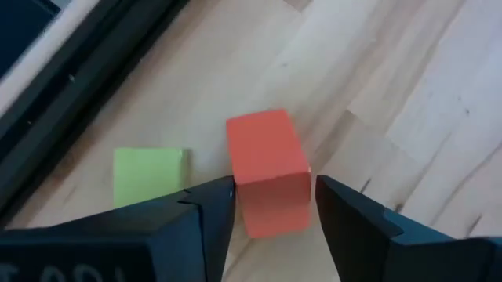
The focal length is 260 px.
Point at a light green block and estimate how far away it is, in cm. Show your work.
Location: (149, 176)
Edges: (113, 177), (190, 177)
Apparent size = 190 - 113 = 77 px
Actual size ≈ 3.2 cm
Depth = focal length · actual size / apparent size = 260 · 3.2 / 77 = 10.8 cm
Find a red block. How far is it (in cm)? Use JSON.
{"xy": [238, 188], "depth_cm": 10.0}
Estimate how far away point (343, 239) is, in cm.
8.1
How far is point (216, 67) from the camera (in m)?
0.122
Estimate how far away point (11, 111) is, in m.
0.102
